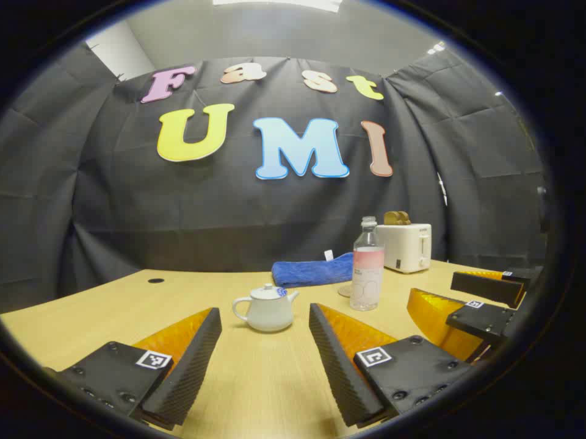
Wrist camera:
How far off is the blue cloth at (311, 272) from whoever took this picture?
57.0 cm

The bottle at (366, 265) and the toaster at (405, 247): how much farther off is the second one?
21.0 cm

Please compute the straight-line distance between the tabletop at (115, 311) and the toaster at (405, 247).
81.2 cm

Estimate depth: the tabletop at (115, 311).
23.8 cm

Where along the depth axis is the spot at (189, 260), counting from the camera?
64.3 cm

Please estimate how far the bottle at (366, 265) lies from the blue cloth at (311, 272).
25.5 cm

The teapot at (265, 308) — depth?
27.6 cm

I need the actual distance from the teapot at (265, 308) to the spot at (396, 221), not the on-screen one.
58.0 cm

